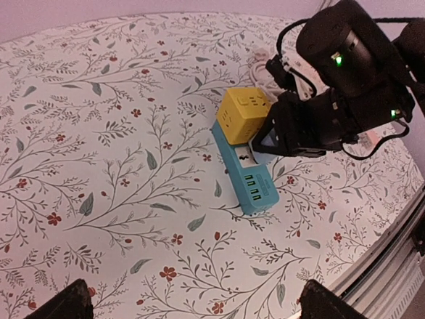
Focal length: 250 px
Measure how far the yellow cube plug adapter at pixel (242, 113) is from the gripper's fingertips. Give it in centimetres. Close to 26.3 centimetres.
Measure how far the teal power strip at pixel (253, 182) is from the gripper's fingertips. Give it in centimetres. Close to 25.9 centimetres.
